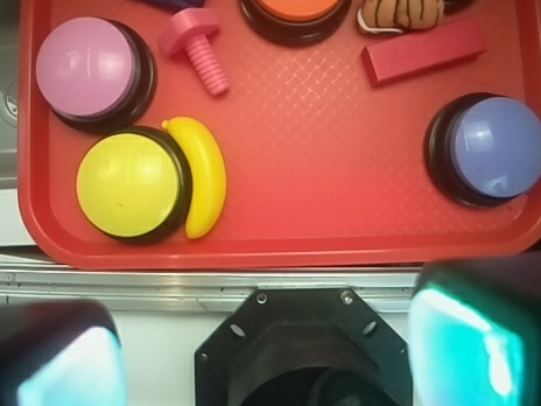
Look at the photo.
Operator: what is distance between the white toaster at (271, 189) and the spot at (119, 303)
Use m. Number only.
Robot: White toaster not found
Operator: Has the pink button got more than 0.4 m of space between it and the camera?
Robot: No
